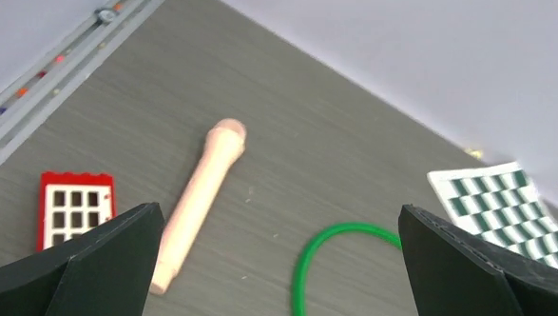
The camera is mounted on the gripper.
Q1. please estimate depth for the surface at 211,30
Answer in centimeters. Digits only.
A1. 68.5

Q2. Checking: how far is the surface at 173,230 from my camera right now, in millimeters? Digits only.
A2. 415

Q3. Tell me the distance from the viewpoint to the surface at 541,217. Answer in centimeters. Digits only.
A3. 83.8

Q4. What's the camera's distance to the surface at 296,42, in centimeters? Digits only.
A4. 78.7

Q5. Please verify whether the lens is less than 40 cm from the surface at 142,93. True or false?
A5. False

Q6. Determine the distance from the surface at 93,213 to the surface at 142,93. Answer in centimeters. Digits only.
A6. 20.5

